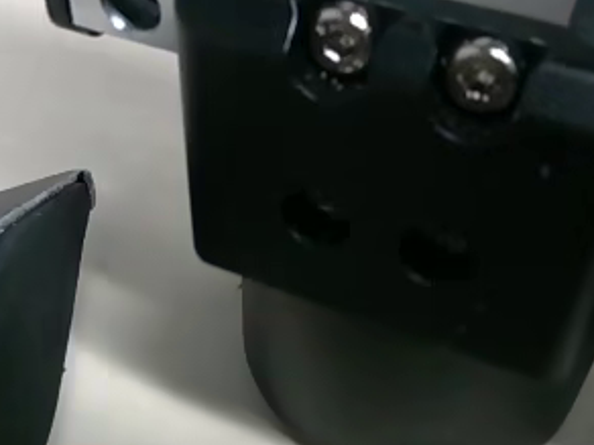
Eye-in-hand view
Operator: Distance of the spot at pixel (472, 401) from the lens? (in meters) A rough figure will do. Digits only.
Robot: 0.08
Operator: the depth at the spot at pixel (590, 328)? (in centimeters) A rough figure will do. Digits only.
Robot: 7
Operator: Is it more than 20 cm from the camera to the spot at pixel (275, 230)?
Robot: No.
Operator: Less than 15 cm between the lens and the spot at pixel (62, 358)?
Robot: Yes.
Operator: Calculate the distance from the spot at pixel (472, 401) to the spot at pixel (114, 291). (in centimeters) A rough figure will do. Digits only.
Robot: 6
